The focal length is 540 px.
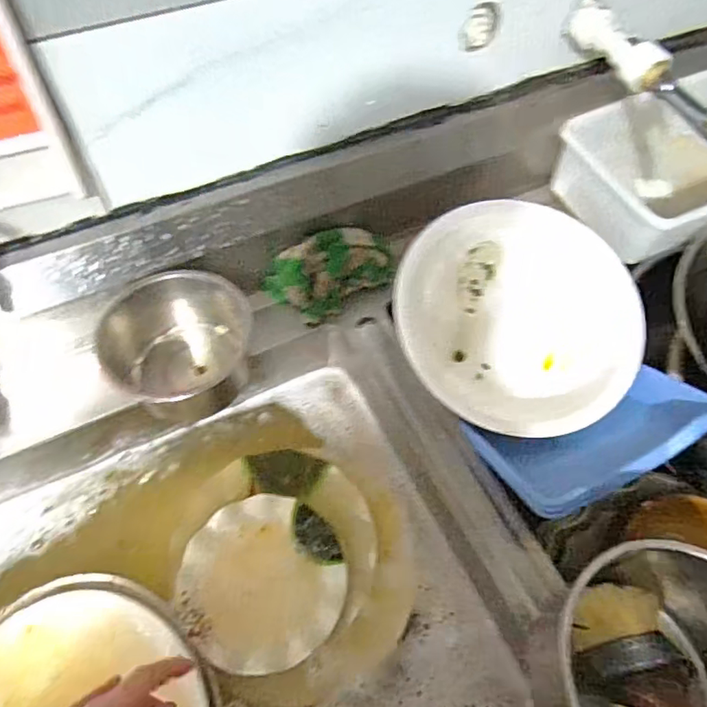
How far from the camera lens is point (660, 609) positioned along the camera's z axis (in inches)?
16.91

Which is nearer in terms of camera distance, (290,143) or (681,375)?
(290,143)

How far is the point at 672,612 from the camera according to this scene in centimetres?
43.1

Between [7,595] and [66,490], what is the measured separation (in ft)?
0.348

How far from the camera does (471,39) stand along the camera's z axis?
1.782 feet

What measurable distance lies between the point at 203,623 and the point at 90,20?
20.01 inches

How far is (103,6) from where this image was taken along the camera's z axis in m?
0.378

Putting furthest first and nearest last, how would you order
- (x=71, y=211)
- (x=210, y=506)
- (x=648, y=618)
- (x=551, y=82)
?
(x=551, y=82), (x=210, y=506), (x=71, y=211), (x=648, y=618)

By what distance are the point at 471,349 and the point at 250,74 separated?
0.351m

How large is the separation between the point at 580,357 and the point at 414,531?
25.7cm

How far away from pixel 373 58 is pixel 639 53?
268mm

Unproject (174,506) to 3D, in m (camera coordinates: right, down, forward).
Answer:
(-0.193, 0.166, 0.585)

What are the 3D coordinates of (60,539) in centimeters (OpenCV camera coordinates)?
(-29.8, 19.0, 55.1)

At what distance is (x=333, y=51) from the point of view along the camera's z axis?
1.666ft

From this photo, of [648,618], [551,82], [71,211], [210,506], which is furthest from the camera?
[551,82]

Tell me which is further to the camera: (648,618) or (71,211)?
(71,211)

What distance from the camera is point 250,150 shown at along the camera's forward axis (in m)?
0.529

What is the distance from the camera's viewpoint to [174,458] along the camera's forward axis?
60.1cm

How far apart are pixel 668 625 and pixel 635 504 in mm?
93

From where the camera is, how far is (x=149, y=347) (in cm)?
54.2

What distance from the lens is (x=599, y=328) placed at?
58.0 cm

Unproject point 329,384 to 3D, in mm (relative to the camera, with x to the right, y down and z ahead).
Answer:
(-29, 36, 637)

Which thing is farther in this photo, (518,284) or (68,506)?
(518,284)
